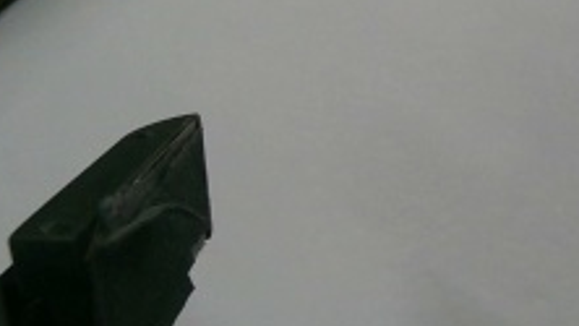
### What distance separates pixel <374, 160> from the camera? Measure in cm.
21.8

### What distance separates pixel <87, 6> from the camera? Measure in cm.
33.8

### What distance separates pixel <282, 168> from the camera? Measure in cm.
23.2

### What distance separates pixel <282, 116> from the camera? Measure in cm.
24.5

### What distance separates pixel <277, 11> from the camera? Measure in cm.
27.9

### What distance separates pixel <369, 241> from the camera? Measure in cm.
20.3

